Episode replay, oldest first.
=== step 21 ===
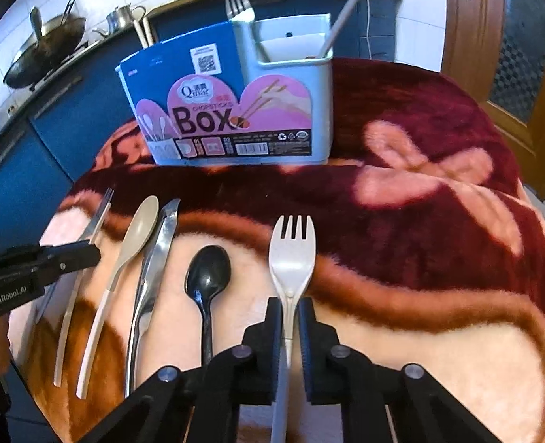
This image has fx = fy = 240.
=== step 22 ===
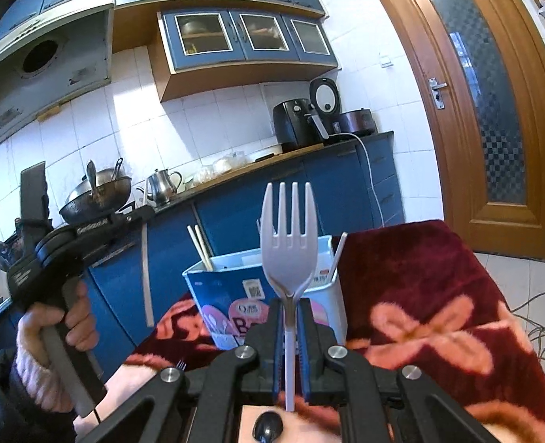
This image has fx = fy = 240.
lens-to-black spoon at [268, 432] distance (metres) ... 0.151
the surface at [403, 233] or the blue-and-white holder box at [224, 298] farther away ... surface at [403, 233]
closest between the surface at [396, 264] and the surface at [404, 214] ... surface at [396, 264]
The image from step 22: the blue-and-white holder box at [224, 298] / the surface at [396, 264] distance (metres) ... 0.272
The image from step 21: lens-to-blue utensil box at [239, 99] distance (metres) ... 0.158
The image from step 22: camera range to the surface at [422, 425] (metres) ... 0.037
